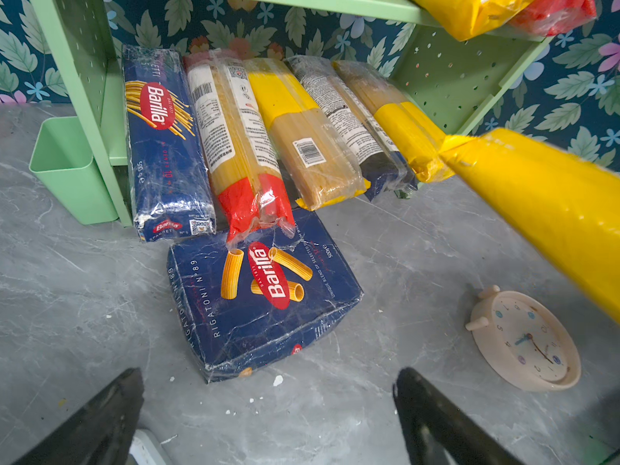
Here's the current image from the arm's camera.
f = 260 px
Question: If the long Barilla spaghetti box located at (163, 144) swapped spots with whatever lies at the centre of the frame, would the long Barilla spaghetti box located at (163, 144) head left or right?
Answer: Right.

Question: To move the long Barilla spaghetti box located at (163, 144) away from the middle of the image, do I slide it left or right?
Answer: Left.

